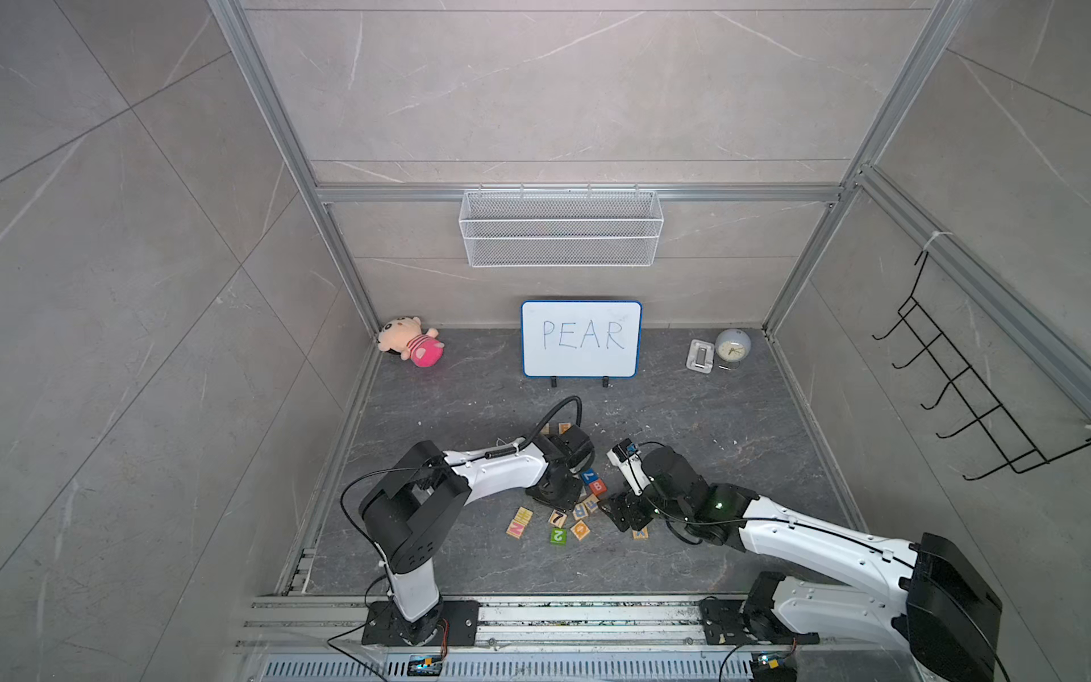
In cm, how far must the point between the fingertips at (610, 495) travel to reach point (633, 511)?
10.6
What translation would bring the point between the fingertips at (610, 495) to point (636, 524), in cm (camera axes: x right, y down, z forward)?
3.1, 1.8, -10.4
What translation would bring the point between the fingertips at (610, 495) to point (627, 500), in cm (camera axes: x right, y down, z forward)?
1.5, -2.5, -10.6
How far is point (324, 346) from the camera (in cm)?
101.9
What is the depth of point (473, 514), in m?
0.886
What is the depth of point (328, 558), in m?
0.830
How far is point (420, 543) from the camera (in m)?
0.464
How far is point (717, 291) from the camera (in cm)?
117.9
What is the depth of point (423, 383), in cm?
111.0
